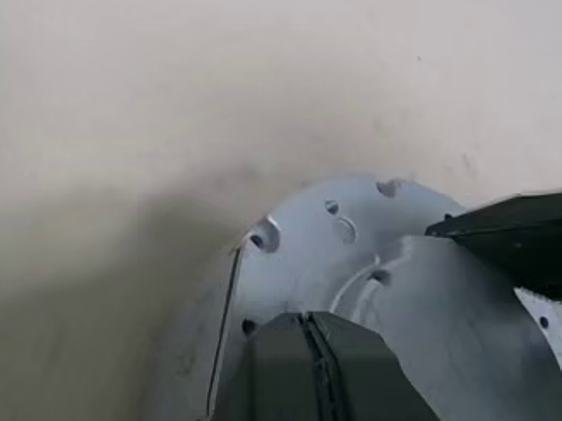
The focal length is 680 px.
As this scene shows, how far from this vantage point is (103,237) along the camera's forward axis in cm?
13.5

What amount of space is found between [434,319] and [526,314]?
0.077 ft

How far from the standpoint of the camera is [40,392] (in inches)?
4.45

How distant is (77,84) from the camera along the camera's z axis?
0.150 m

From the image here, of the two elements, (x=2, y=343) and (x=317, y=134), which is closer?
(x=2, y=343)

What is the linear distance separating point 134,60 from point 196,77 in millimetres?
17

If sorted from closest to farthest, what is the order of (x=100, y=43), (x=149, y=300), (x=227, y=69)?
(x=149, y=300)
(x=100, y=43)
(x=227, y=69)

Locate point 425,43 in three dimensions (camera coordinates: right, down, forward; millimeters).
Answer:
(52, -61, 256)

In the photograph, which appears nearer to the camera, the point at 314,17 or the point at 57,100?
the point at 57,100

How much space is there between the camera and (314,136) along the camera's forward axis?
0.626 feet

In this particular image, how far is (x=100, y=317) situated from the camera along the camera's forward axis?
12.6 cm

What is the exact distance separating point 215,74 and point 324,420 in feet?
0.413

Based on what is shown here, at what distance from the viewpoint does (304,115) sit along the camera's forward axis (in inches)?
7.57

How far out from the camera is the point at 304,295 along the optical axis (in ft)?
0.373

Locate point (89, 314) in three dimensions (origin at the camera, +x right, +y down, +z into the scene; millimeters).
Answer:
(-36, 20, 126)

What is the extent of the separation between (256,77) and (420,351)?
0.097 metres

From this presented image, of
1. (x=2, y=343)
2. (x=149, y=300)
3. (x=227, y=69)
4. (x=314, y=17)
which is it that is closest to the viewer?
(x=2, y=343)

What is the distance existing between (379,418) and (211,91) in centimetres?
12.2

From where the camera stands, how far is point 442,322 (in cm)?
12.3

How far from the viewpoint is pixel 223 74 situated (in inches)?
7.10

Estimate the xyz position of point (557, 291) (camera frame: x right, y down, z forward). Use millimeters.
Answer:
(53, 16, 132)

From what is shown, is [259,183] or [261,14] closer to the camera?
[259,183]

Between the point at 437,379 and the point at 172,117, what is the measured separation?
8.7cm
